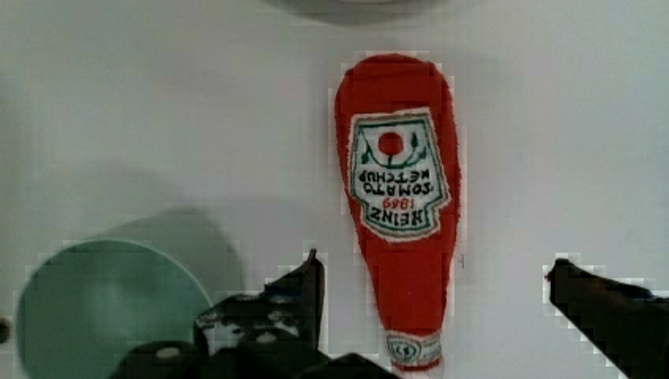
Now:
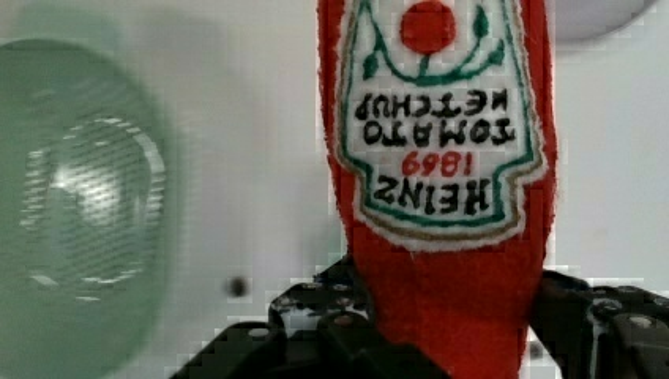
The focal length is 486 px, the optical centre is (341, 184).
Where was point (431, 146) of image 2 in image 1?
moved
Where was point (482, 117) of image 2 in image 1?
moved
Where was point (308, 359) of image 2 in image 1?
on the gripper
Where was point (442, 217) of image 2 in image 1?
moved
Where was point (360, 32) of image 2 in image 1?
moved
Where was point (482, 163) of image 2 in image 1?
moved
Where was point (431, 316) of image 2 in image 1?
moved
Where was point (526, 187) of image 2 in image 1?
moved
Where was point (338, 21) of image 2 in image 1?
moved
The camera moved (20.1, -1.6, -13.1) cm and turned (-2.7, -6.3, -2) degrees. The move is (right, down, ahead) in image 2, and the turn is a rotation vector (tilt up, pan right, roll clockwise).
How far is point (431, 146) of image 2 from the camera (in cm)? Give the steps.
In image 1: it moved, so can't triangulate
Depth ≈ 12.3 cm
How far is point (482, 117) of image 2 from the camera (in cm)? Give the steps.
In image 1: it moved, so can't triangulate
Depth ≈ 12.2 cm
